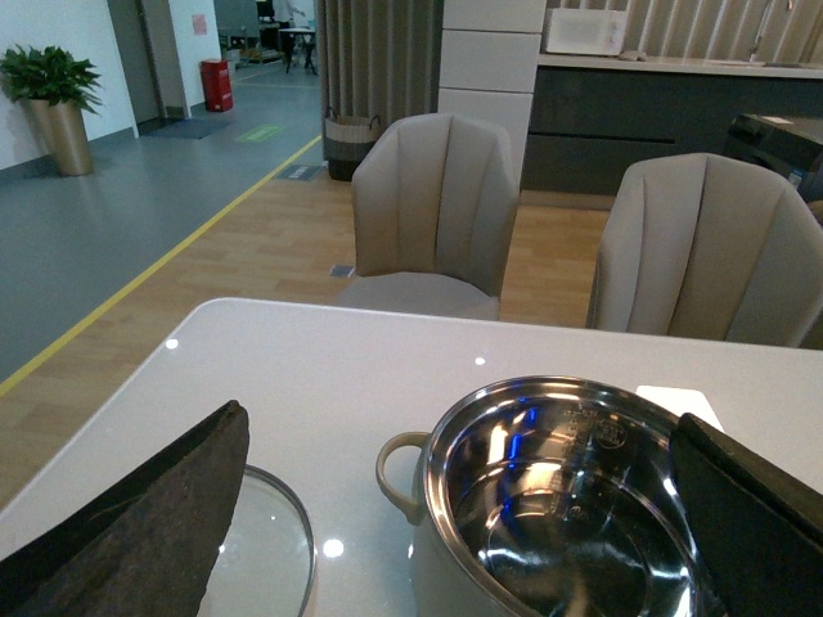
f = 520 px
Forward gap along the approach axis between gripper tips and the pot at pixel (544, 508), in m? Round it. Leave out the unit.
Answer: 0.23
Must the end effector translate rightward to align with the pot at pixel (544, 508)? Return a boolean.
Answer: True
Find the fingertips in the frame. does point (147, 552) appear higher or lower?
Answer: Lower
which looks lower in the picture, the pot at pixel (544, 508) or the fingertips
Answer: The pot at pixel (544, 508)
